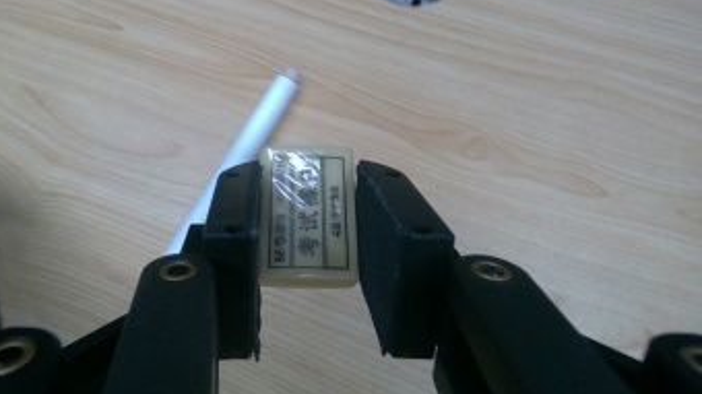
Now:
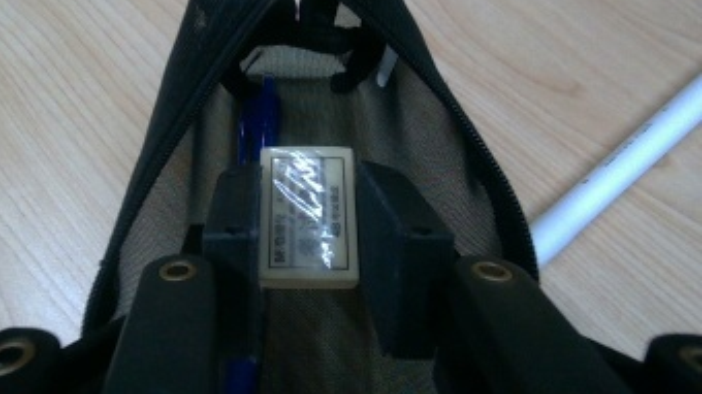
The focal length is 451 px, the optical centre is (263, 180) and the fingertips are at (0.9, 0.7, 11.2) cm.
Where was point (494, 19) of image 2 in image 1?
[101, 115]
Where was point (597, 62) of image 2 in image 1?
[190, 121]
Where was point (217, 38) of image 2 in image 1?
out of view
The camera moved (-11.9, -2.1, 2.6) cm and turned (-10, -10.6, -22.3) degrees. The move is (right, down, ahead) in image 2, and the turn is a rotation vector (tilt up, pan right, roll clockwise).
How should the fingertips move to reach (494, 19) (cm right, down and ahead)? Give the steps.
In image 1: (101, 115)
Lens distortion: small
With the camera's turn undone = (101, 115) rotated by (10, 10.6, 22.3) degrees = (234, -4)
Parallax in x = 234 − 494 = -260 px
Pixels from centre = 234 − 263 = -29 px
Depth = (focal length × move right − pixels from centre × move ahead) / parallax = (451 × (-11.9) − (-29) × 2.6) / (-260) = (-5366.9 − (-75.4)) / (-260) = -5291.5 / (-260) = 20.4 cm
Right of the camera = (x − centre x) × depth / focal length = (494 − 263) × 20.4 / 451 = 10.4 cm
Down from the camera = (y − centre y) × depth / focal length = (19 − 180) × 20.4 / 451 = -7.3 cm
From the fingertips = (right, down, depth) − fingertips = (10.4, -7.3, 20.4) − (0.9, 0.7, 11.2) = (9.5, -8.0, 9.2) cm
Between the fingers? no
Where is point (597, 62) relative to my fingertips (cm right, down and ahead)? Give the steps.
In image 1: (190, 121)
Lens distortion: small
With the camera's turn undone = (190, 121) rotated by (10, 10.6, 22.3) degrees = (315, 33)
Parallax in x = 315 − 597 = -282 px
Pixels from centre = 315 − 263 = 52 px
Depth = (focal length × move right − pixels from centre × move ahead) / parallax = (451 × (-11.9) − 52 × 2.6) / (-282) = (-5366.9 − 135.2) / (-282) = -5502.1 / (-282) = 19.5 cm
Right of the camera ≈ 14.6 cm
Down from the camera ≈ -5.2 cm
From the fingertips = (right, down, depth) − fingertips = (14.6, -5.2, 19.5) − (0.9, 0.7, 11.2) = (13.7, -5.9, 8.3) cm
Between the fingers? no
